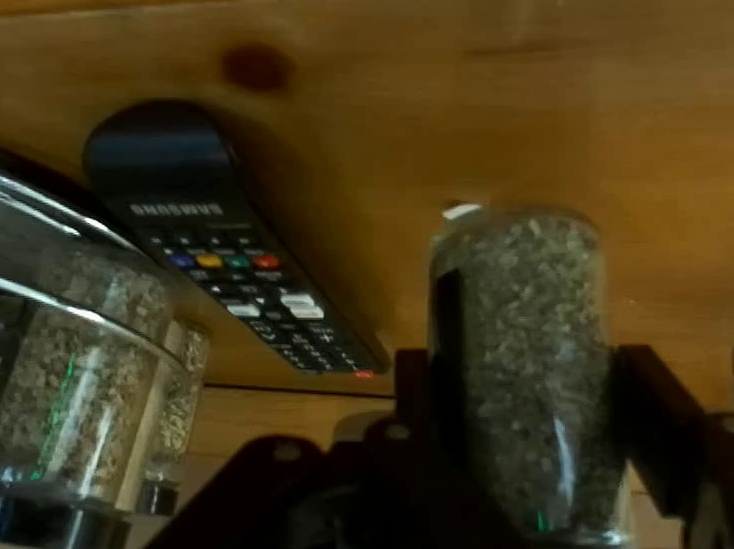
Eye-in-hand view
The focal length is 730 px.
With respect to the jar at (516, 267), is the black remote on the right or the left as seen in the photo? left
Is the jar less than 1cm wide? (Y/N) N
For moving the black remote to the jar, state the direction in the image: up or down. down
